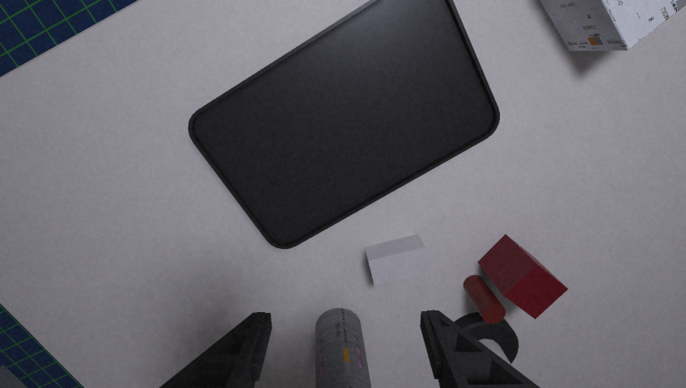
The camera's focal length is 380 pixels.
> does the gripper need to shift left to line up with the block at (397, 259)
no
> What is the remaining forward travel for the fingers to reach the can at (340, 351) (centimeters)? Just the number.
18.2
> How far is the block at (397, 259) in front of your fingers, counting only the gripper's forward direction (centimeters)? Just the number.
23.0
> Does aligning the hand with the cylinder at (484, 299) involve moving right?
yes
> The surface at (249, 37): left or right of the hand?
left
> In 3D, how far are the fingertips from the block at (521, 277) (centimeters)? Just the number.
29.1
